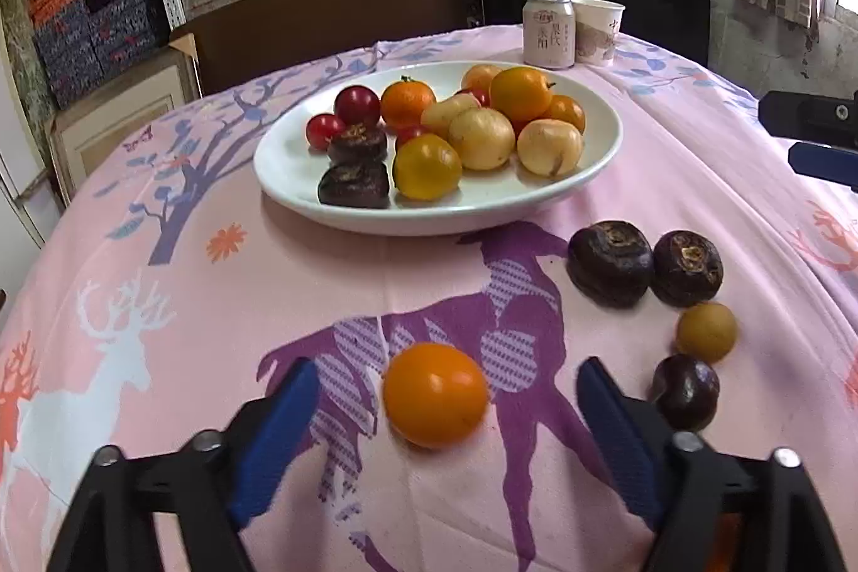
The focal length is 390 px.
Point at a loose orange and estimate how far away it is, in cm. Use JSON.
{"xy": [437, 395], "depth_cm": 11.6}
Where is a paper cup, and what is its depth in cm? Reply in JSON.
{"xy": [599, 29], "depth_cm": 38.4}
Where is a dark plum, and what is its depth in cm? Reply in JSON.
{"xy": [684, 393], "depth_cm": 11.3}
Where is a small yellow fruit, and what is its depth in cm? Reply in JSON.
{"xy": [706, 330], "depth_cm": 13.0}
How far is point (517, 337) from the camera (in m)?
0.162
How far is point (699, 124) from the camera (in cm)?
28.9
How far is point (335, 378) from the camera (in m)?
0.154
